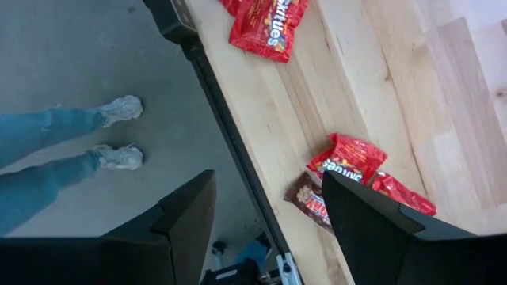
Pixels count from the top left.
(1) Need to move the gripper away from the red packet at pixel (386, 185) — which way sideways should it go?
Solution: Left
(2) From the camera's view, to reach the red pack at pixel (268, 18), which way must the red packet travel horizontally?
Solution: Left
(3) Which way, up or down in the image, would the red packet have to slide to end up at the red pack?
Solution: Up
